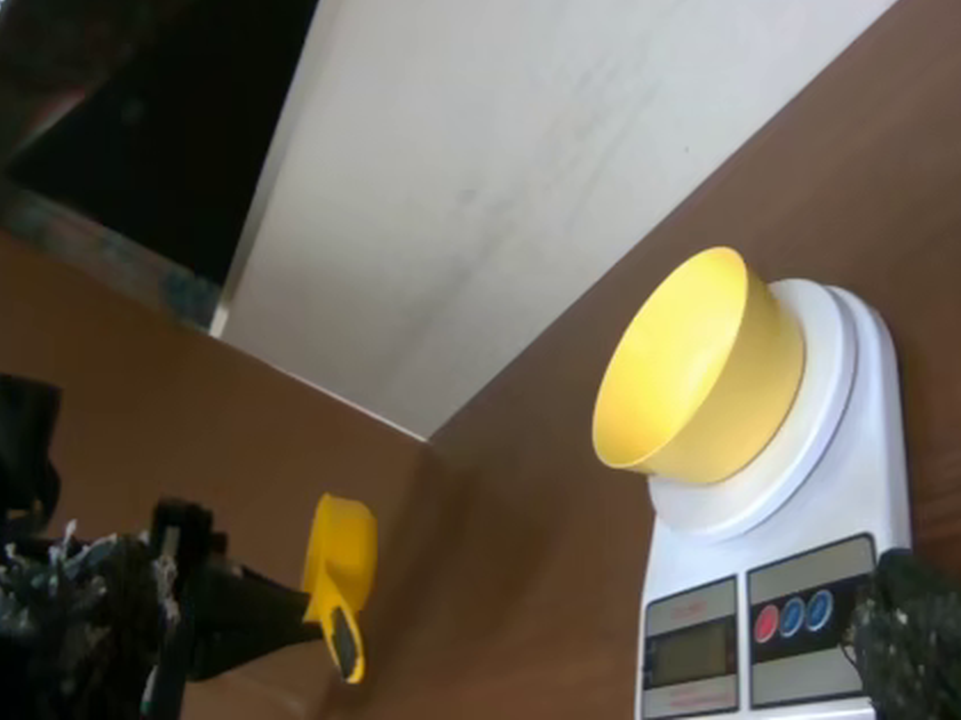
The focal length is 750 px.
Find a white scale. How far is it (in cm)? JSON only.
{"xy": [769, 538], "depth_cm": 32.1}
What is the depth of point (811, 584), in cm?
28.9
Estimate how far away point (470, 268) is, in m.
0.87
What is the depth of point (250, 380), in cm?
112.2
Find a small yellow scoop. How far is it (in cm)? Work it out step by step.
Position in the image: (337, 574)
Edges: (329, 652), (347, 500)
Size in pixels = √((347 − 329)² + (652 − 500)²) = 153 px
True size ≈ 7.2 cm
Distance from the camera = focal length × true size / size in pixels = 750 × 7.2 / 153 = 35.3 cm
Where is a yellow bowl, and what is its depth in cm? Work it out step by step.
Position in the image: (685, 435)
Edges: (639, 472), (765, 284)
Size in pixels = √((765 − 639)² + (472 − 284)²) = 226 px
True size ≈ 10.1 cm
Distance from the camera = focal length × true size / size in pixels = 750 × 10.1 / 226 = 33.5 cm
